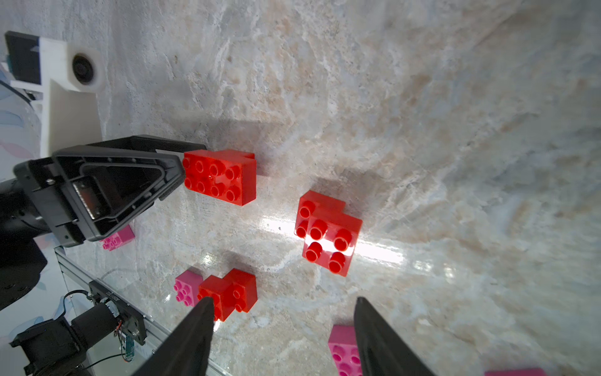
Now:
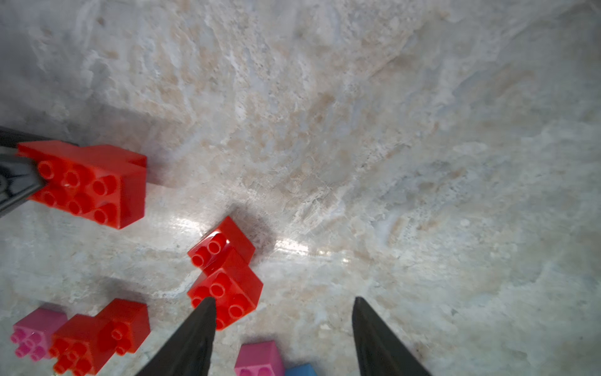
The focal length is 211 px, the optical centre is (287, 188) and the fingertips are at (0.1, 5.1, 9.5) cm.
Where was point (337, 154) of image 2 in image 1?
[435, 135]
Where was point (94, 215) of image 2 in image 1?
[226, 195]
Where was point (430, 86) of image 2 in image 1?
[567, 37]
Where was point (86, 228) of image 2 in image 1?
[216, 212]
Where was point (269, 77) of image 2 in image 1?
[359, 71]
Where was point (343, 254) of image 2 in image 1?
[445, 243]
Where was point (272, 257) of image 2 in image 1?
[363, 242]
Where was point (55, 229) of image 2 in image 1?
[198, 213]
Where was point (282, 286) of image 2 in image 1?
[374, 272]
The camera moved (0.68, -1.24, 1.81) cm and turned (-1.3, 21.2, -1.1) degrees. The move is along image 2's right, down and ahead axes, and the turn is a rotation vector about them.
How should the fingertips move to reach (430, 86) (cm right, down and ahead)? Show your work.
In image 1: (567, 37)
Lens distortion: small
Without the rotation = (567, 37) rotated by (1.3, -21.2, 1.1) degrees = (422, 79)
Parallax in x = 422 - 430 = -8 px, too small to triangulate
Depth ≈ 12.0 cm
Right of the camera ≈ 8.2 cm
Down from the camera ≈ -5.4 cm
From the fingertips = (right, down, depth) - fingertips = (8.2, -5.4, 12.0) - (0.1, 5.1, 9.5) = (8.1, -10.5, 2.5) cm
Between the fingers? no
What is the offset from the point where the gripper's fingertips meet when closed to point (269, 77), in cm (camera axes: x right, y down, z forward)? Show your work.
In image 1: (359, 71)
Lens distortion: small
Without the rotation = (359, 71) rotated by (1.3, -21.2, 1.1) degrees = (281, 72)
Parallax in x = 281 - 269 = 12 px
Pixels from centre = 281 - 287 = -6 px
Depth = (focal length · move right - pixels from centre · move ahead) / parallax = (211 · 0.68 - (-6) · 1.81) / 12 = (143.48 - (-10.86)) / 12 = 154.34 / 12 = 12.9 cm
Right of the camera ≈ -1.1 cm
Down from the camera ≈ -6.3 cm
From the fingertips = (right, down, depth) - fingertips = (-1.1, -6.3, 12.9) - (0.1, 5.1, 9.5) = (-1.2, -11.4, 3.4) cm
Between the fingers? no
